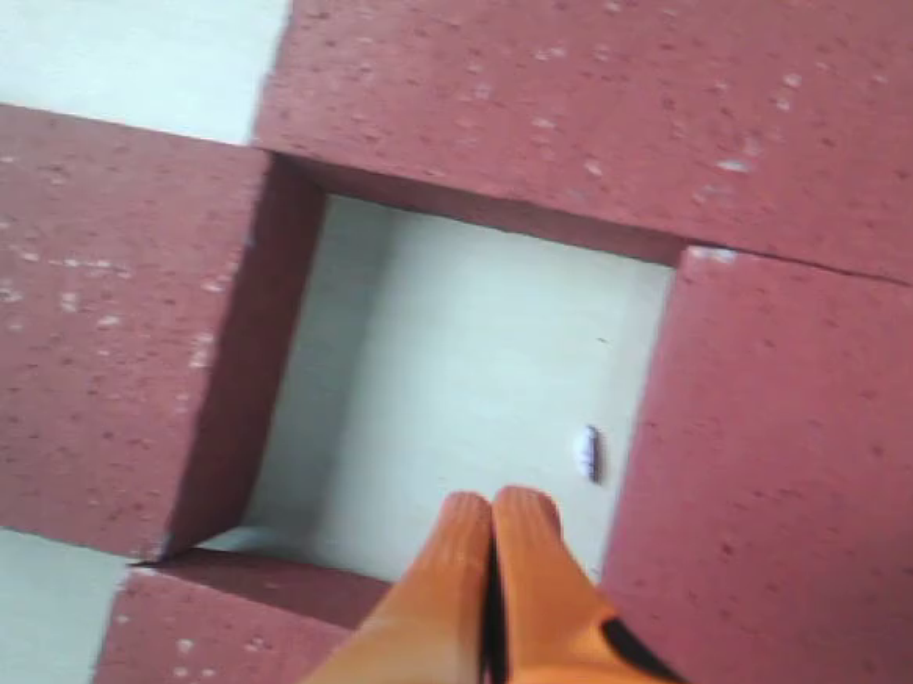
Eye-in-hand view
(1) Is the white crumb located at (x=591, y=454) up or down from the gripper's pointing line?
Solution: down
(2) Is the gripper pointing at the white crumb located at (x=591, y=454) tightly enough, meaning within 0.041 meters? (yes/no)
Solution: No.
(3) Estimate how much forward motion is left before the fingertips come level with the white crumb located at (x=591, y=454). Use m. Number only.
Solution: 0.114
